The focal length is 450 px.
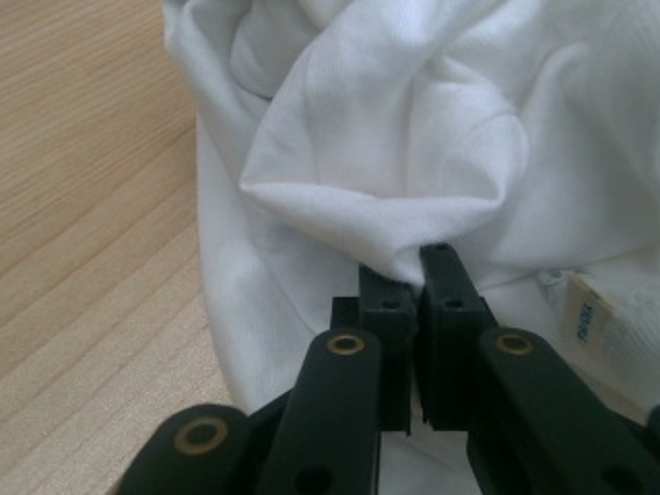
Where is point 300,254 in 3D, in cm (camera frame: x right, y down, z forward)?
(-0.7, 0.2, 10.1)

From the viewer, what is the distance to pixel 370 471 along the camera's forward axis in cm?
4.9

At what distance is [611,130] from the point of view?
91mm

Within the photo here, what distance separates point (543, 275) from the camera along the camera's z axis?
0.102 meters

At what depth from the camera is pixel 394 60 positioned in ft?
0.300

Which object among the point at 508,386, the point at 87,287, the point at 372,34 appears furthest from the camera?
the point at 87,287

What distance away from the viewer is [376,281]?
0.280 feet

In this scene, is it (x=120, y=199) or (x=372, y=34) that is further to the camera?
(x=120, y=199)

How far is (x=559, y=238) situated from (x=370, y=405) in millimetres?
64

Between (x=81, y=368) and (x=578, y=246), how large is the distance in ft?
0.392

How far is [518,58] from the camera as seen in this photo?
0.096m

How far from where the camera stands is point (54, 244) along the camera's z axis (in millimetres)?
122

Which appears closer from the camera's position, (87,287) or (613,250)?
(613,250)

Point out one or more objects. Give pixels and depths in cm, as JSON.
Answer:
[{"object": "white garment", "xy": [382, 133], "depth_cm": 9.7}, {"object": "small sewn label", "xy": [584, 318], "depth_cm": 9.2}]

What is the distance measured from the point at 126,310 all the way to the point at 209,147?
50 millimetres

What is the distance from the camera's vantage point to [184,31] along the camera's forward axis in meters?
0.101

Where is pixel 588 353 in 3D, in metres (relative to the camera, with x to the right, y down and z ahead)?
(0.055, 0.023, 0.092)

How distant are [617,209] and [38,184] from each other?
0.148m
